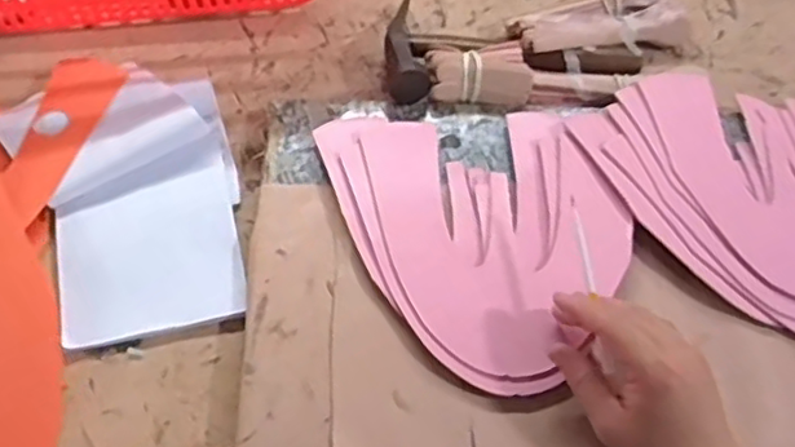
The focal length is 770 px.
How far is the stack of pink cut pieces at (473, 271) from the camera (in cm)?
53.9
